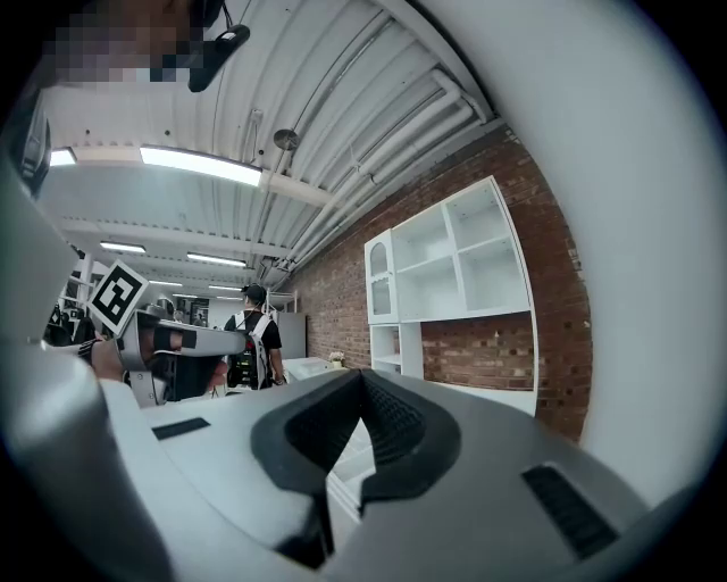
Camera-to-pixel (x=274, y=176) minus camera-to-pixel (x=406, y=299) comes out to 42.5 cm.
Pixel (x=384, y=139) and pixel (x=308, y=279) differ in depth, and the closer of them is pixel (x=384, y=139).
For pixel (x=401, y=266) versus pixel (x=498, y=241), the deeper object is pixel (x=401, y=266).
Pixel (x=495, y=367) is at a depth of 80.2 cm.
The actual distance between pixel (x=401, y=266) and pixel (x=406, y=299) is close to 23.1 cm.
